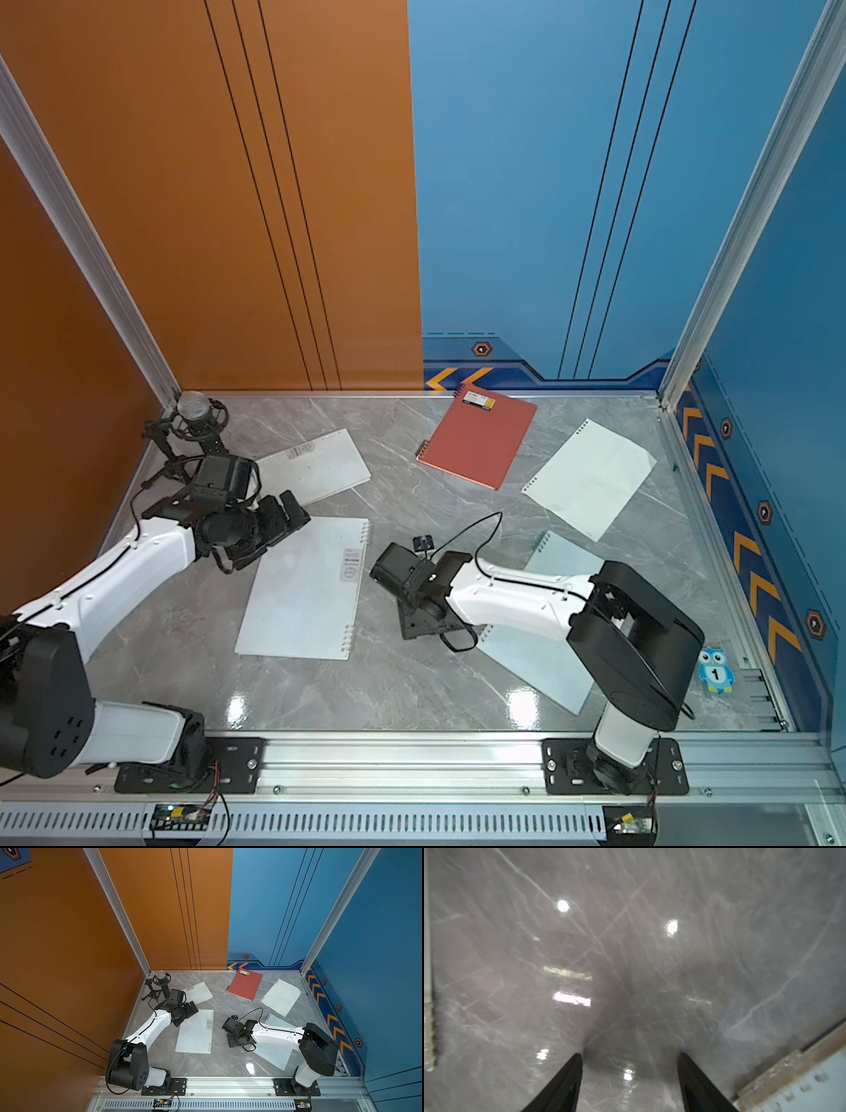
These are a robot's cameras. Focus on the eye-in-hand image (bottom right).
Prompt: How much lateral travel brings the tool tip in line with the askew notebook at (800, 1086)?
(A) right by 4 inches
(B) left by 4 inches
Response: (A)

